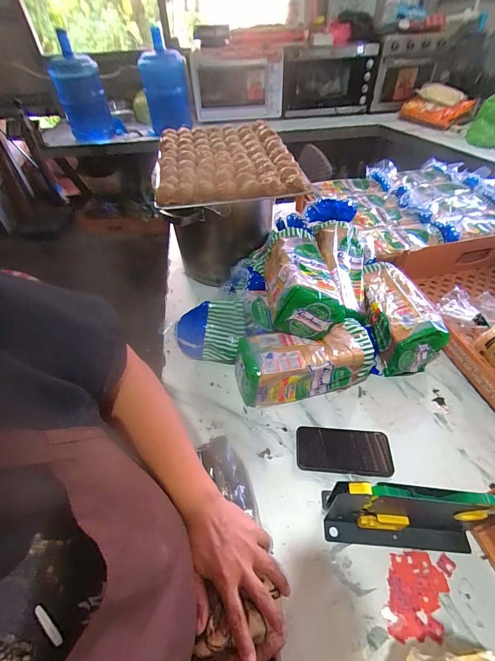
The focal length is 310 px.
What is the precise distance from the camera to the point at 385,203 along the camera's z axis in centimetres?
103.4

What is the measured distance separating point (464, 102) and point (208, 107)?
5.542ft

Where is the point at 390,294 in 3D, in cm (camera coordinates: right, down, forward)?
(33.5, -8.4, 72.5)

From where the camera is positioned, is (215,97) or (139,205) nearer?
(215,97)

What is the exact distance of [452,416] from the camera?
62.1 cm

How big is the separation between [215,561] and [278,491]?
202mm

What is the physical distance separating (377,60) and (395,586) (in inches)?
112.97

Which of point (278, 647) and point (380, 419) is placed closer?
point (278, 647)

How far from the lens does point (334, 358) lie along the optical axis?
1.963 feet

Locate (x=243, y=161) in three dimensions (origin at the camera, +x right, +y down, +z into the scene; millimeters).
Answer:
(-9, -401, 736)

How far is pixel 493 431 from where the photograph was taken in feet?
1.966

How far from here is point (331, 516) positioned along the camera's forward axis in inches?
19.68

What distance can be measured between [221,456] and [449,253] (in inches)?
31.75

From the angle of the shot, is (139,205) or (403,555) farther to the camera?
(139,205)

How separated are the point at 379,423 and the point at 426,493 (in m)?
0.215

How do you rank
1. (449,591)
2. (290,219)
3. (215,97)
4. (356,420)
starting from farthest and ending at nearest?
(215,97), (290,219), (356,420), (449,591)

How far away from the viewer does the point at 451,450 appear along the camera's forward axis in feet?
1.881

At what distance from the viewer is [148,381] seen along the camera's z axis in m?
0.381

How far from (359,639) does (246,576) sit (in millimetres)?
200

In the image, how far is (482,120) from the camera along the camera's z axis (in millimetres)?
1897

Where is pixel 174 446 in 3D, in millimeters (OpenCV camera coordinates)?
(-94, 147, 396)

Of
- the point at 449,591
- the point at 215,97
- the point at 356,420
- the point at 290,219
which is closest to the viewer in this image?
the point at 449,591

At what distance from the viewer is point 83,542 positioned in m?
0.197
